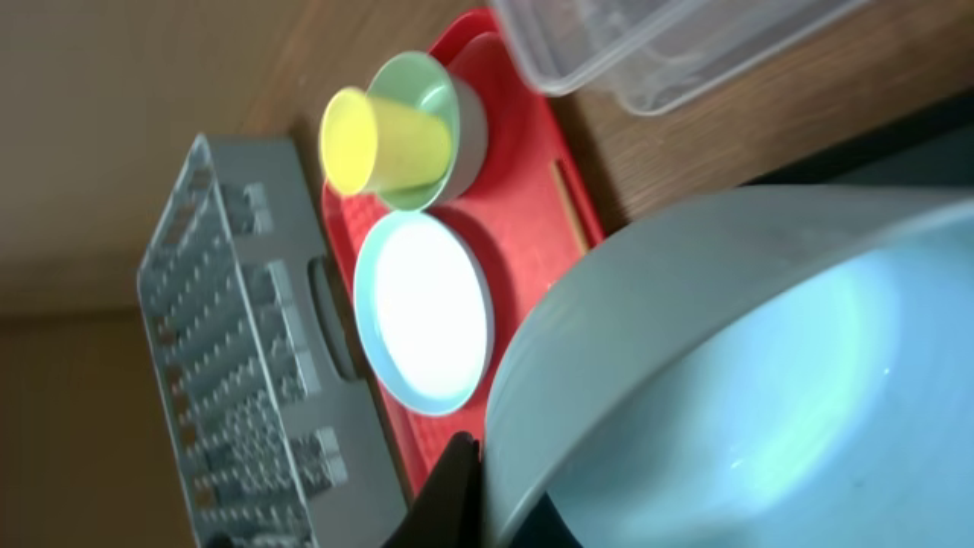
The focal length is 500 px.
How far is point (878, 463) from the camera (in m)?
0.114
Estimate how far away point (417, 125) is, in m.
0.371
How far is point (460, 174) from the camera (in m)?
0.360
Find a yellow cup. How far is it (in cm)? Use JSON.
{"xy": [384, 142], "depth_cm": 34.3}
